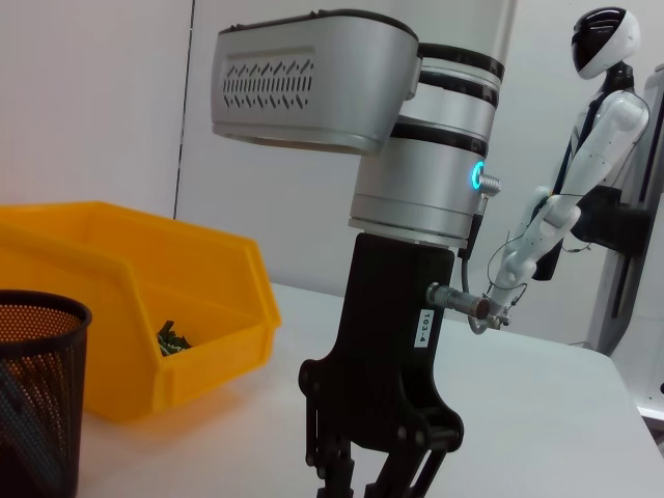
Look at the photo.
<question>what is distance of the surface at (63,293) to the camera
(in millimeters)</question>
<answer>The depth is 430 mm.</answer>
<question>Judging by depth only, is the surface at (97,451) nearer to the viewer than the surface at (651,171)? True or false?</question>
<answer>True</answer>
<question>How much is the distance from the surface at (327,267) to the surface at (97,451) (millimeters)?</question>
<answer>Approximately 501 mm.</answer>
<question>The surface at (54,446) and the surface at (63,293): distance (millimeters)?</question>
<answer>About 136 mm, straight-line.</answer>
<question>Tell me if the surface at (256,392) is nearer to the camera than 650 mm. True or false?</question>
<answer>True</answer>
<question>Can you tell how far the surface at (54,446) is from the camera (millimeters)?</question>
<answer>Somewhere near 320 mm.</answer>
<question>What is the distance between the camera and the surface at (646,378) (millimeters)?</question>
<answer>Roughly 1938 mm.</answer>
